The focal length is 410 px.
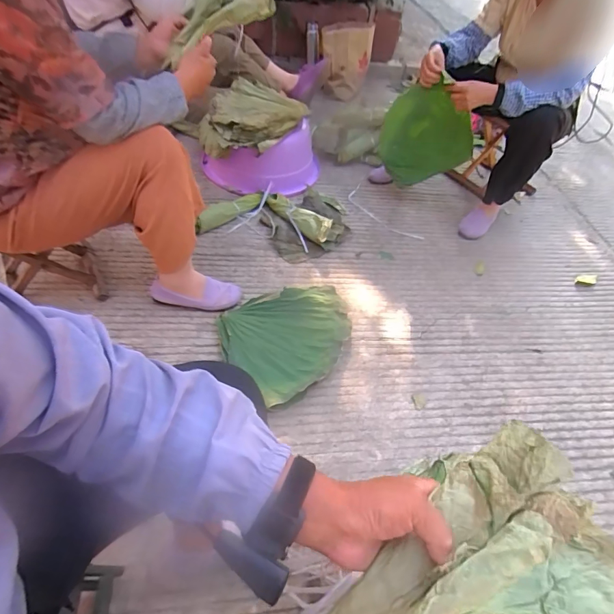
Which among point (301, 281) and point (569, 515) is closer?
point (569, 515)

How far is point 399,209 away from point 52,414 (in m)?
1.435

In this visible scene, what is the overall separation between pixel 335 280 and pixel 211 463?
0.974 meters

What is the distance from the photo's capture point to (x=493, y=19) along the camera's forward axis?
4.506ft

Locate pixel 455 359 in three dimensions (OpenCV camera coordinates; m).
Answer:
(0.402, 0.145, 1.103)

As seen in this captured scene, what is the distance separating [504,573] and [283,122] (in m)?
1.349

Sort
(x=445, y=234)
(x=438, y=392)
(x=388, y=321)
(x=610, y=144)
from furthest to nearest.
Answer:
1. (x=610, y=144)
2. (x=445, y=234)
3. (x=388, y=321)
4. (x=438, y=392)

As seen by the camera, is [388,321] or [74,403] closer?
[74,403]

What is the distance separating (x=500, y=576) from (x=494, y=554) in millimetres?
15

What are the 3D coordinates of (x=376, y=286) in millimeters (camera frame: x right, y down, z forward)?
(216, -64, 1262)

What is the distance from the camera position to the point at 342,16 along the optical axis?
186.1 centimetres

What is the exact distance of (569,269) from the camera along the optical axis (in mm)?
1402

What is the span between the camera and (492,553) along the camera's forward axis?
317mm

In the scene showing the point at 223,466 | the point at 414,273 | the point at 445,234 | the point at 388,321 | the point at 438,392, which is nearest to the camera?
the point at 223,466

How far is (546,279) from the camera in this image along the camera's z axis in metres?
1.353

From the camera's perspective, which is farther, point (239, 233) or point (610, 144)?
point (610, 144)

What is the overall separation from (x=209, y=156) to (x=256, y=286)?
61.1 centimetres

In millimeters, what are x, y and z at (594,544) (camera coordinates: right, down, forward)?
(365, 302, 513)

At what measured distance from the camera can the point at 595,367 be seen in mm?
1126

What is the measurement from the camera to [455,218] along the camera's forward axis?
1520 millimetres

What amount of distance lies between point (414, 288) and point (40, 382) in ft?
3.718

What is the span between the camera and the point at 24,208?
79.2 cm

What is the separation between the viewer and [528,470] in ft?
1.166
